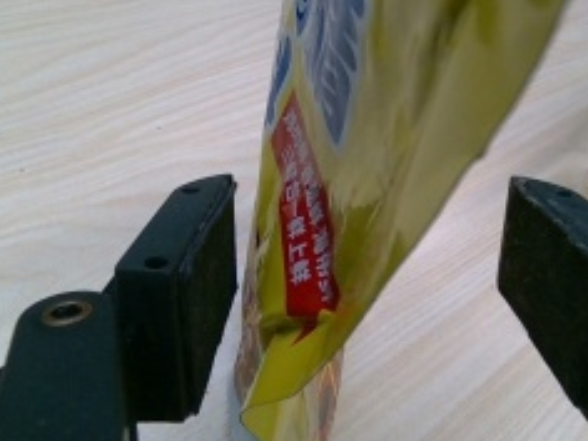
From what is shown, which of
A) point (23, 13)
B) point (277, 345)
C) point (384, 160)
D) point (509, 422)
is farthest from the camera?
point (23, 13)

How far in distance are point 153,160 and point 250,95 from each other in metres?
0.07

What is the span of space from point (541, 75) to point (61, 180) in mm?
315

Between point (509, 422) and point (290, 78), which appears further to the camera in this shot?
point (509, 422)

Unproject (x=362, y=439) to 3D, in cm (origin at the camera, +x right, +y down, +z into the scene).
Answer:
(2.3, 7.4, 18.0)

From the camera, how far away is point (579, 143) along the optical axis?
0.32m

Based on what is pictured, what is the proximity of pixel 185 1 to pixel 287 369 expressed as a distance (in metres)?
0.34

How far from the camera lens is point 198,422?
0.582 feet

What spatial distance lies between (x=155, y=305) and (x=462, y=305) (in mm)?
176

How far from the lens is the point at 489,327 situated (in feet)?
0.71

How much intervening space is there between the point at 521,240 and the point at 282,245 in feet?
0.15

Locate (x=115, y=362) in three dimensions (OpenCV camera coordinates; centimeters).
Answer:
(-2.0, 1.6, 6.4)

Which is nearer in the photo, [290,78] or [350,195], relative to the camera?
[350,195]

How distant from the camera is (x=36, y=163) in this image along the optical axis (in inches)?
9.66

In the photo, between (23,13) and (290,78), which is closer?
(290,78)

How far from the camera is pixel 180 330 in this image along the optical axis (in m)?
0.07

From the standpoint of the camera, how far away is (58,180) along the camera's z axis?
241 mm

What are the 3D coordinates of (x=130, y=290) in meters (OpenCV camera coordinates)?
(-0.021, 0.009, 0.073)

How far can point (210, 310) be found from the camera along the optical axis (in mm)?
87

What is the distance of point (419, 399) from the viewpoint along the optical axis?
0.629ft

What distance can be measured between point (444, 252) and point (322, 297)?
0.604ft

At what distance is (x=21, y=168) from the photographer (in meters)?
0.24

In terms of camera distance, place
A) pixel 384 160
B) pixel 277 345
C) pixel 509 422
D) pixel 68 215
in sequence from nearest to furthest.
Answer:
pixel 384 160 < pixel 277 345 < pixel 509 422 < pixel 68 215
